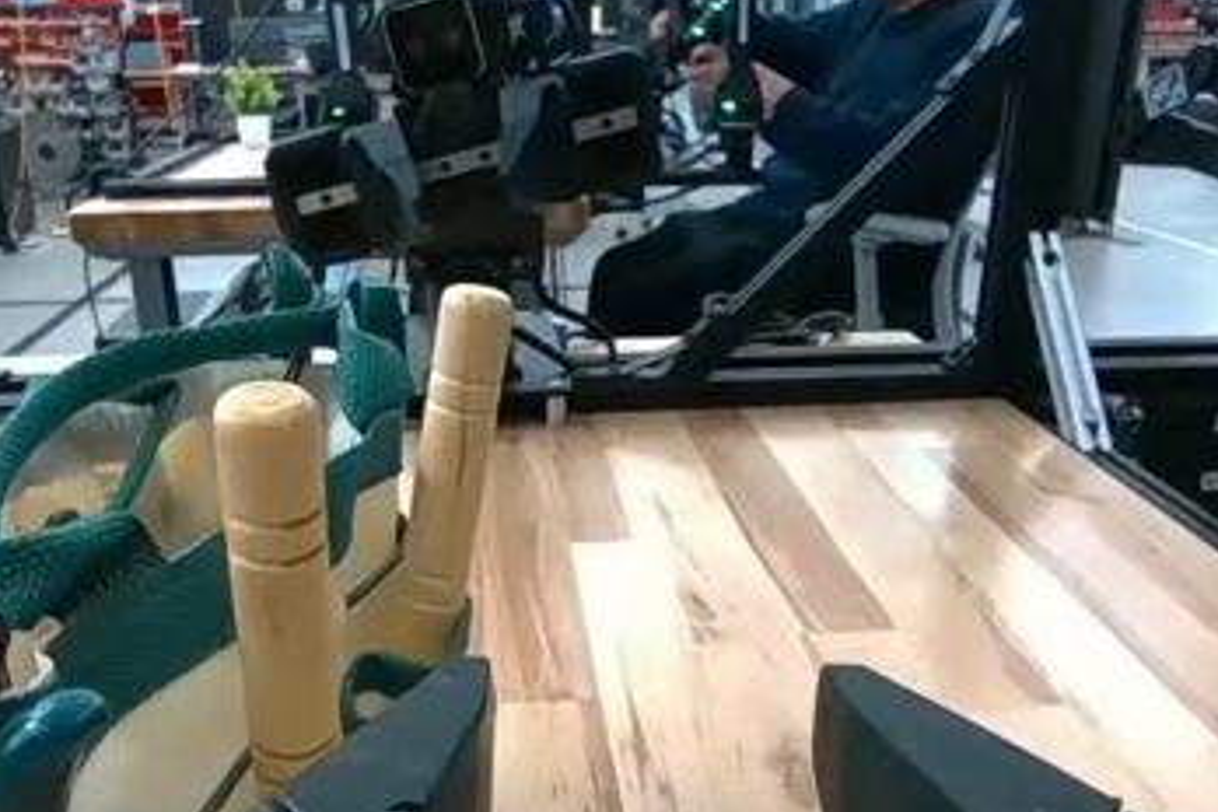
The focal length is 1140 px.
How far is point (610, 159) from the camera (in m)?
0.552
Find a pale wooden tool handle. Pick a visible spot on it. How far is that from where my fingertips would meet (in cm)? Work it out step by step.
Where the fingertips would meet: pixel (665, 736), depth ≈ 11.0 cm
Pale wooden tool handle: pixel (267, 435), depth ≈ 18.0 cm
Forward = object depth - fingertip depth = 18.0 - 11.0 = 7.0 cm
Right of the fingertips ≈ -5.7 cm
Down from the fingertips ≈ -3.5 cm
Distance = √(forward² + right² + down²) = √(7.0² + (-5.7)² + (-3.5)²) = 9.7 cm
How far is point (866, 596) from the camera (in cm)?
52.7
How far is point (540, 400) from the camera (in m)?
0.773
